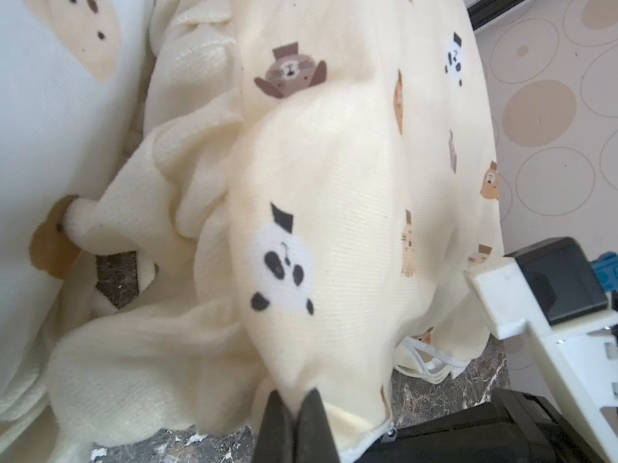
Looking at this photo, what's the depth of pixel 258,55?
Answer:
I'd say 137 mm.
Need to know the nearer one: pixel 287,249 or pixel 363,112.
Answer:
It's pixel 287,249.
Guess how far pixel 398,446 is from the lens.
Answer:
The camera is 183 mm from pixel 398,446.
